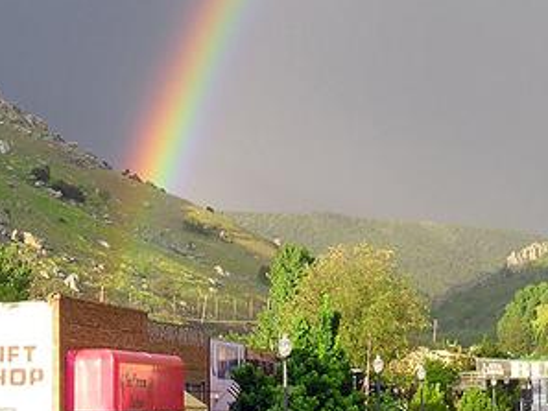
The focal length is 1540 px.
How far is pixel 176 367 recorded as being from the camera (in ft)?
192

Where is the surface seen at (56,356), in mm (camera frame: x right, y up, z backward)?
(-7221, -5013, -51371)

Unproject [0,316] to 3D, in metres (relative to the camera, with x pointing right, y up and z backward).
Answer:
(-9.29, -3.76, -52.67)

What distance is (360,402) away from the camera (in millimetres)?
77643

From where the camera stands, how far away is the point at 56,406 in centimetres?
5122

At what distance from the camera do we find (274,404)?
6878 centimetres

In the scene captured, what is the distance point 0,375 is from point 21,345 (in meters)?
1.26

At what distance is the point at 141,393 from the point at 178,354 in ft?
27.7

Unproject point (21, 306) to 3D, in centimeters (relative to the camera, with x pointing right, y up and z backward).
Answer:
(-856, -343, -5237)

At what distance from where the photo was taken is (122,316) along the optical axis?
57.2 metres

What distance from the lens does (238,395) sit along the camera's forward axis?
2750 inches

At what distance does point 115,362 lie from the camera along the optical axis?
171ft

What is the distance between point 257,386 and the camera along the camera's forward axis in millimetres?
69317

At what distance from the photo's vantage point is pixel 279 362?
77564mm

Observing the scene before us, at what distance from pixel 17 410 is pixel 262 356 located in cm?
2554
